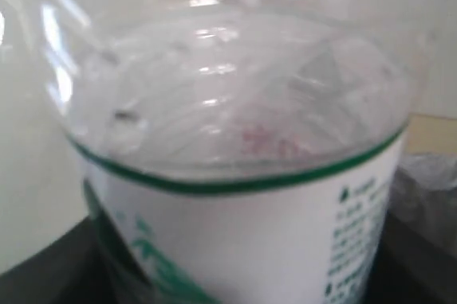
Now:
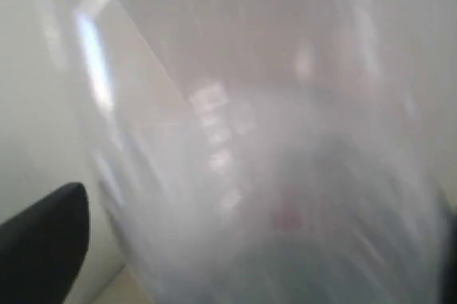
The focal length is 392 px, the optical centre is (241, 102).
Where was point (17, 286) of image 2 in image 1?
on the gripper
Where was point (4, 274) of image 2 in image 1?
on the gripper
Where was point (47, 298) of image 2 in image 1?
on the gripper
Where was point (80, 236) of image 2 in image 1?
on the gripper
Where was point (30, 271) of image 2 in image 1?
on the gripper
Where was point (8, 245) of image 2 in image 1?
on the gripper
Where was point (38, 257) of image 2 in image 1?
on the gripper
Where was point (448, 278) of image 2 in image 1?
on the gripper
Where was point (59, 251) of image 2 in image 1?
on the gripper
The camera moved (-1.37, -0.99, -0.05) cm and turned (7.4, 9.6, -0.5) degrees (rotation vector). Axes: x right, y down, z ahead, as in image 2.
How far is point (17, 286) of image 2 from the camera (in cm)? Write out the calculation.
In image 1: it moves with the camera, so can't triangulate
Estimated depth: about 8.9 cm
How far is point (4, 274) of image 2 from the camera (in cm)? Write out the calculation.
In image 1: it moves with the camera, so can't triangulate
Estimated depth: about 8.4 cm
